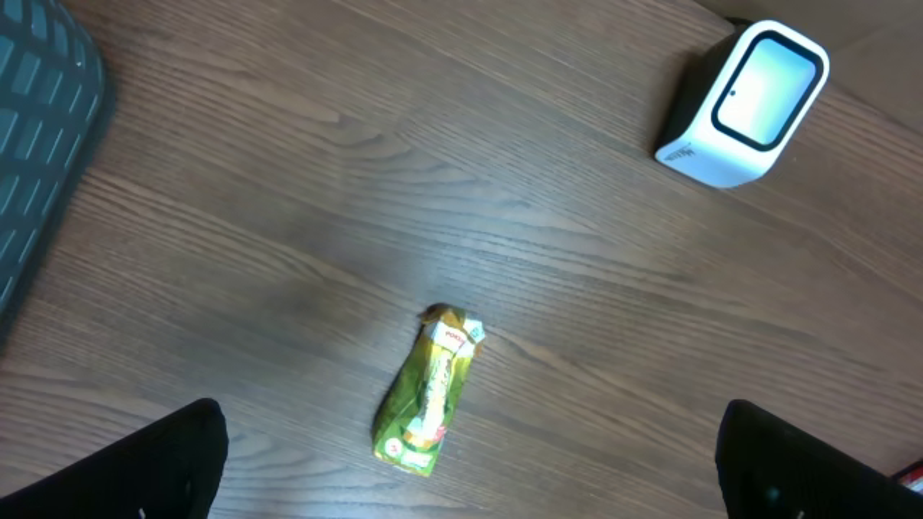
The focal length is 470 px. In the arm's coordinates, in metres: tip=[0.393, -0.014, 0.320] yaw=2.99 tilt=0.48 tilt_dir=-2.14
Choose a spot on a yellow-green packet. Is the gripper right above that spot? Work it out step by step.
Yellow-green packet: pixel (421, 401)
Where the gripper would land: (385, 292)
Offset right in the image ~ 0.028 m
Offset up in the image ~ -0.086 m
Image right, in the arm's axes = (cos(yaw), sin(yaw)) = (cos(2.99), sin(2.99)) = (-0.989, 0.151)
Image up, in the arm's axes = (-sin(yaw), cos(yaw)) = (-0.151, -0.989)
Move = offset right * image right + offset up * image up = 0.028 * (-0.989, 0.151) + (-0.086) * (-0.151, -0.989) = (-0.015, 0.089) m
Goal = tip + move = (0.393, -0.014) + (-0.015, 0.089) = (0.378, 0.075) m
Length of the move = sqrt((-0.015)**2 + 0.089**2) = 0.090 m
Lined up (within 0.02 m)? 0.090 >= 0.02, so no
